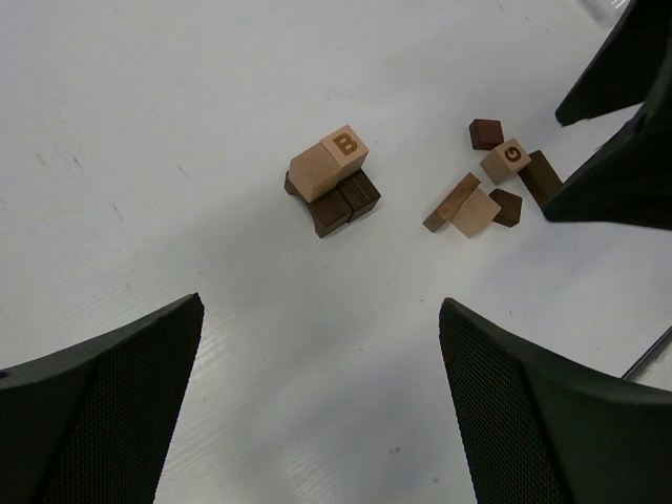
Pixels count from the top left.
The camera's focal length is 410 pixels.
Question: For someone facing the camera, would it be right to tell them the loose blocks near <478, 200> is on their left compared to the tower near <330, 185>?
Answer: Yes.

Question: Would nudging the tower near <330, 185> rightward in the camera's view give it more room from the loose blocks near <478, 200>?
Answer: No.

